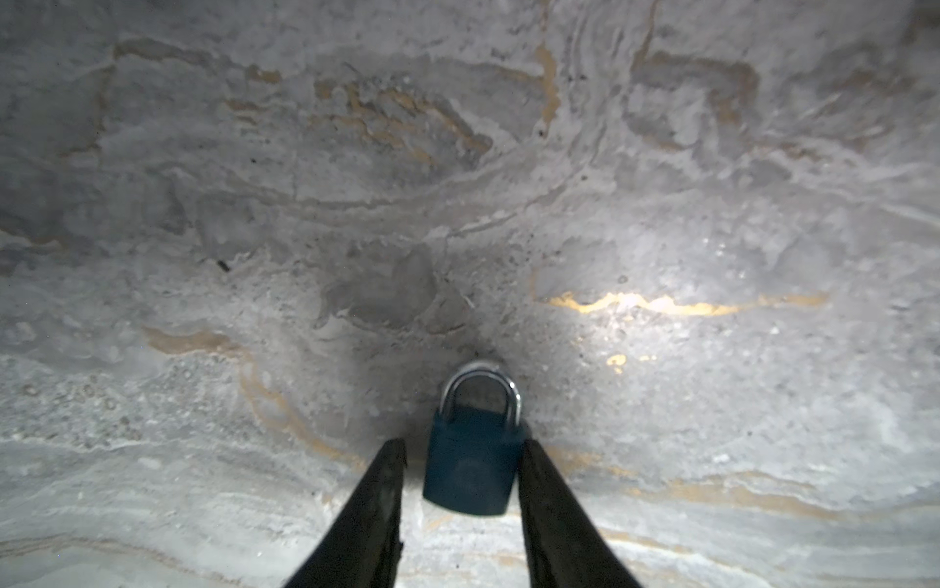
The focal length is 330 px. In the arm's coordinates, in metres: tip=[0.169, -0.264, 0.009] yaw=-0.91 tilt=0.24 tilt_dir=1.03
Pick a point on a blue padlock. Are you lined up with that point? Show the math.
Blue padlock: at (475, 448)
Going straight down, the gripper lands at: (459, 465)
Error right in the picture ≈ 0.004 m
Error up in the picture ≈ 0.011 m
Picture right, in the arm's axes = (cos(yaw), sin(yaw)) = (cos(-0.91), sin(-0.91)) = (0.614, -0.790)
Picture up, in the arm's axes = (-sin(yaw), cos(yaw)) = (0.790, 0.614)
Move = error right × picture right + error up × picture up = 0.004 × (0.614, -0.790) + 0.011 × (0.790, 0.614) = (0.011, 0.004) m
Target = tip + move = (0.169, -0.264) + (0.011, 0.004) = (0.180, -0.260) m
Distance to move = √(0.011² + 0.004²) = 0.012 m
Lined up (within 0.02 m)? 0.012 < 0.02, so yes
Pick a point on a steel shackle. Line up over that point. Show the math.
Steel shackle: at (481, 368)
Going straight down, the gripper lands at: (459, 465)
Error right in the picture ≈ 0.006 m
Error up in the picture ≈ 0.029 m
Picture right, in the arm's axes = (cos(yaw), sin(yaw)) = (cos(-0.91), sin(-0.91)) = (0.614, -0.790)
Picture up, in the arm's axes = (-sin(yaw), cos(yaw)) = (0.790, 0.614)
Move = error right × picture right + error up × picture up = 0.006 × (0.614, -0.790) + 0.029 × (0.790, 0.614) = (0.027, 0.013) m
Target = tip + move = (0.169, -0.264) + (0.027, 0.013) = (0.196, -0.251) m
Distance to move = √(0.027² + 0.013²) = 0.030 m
Lined up to begin with (within 0.02 m)? 0.030 ≥ 0.02, so no
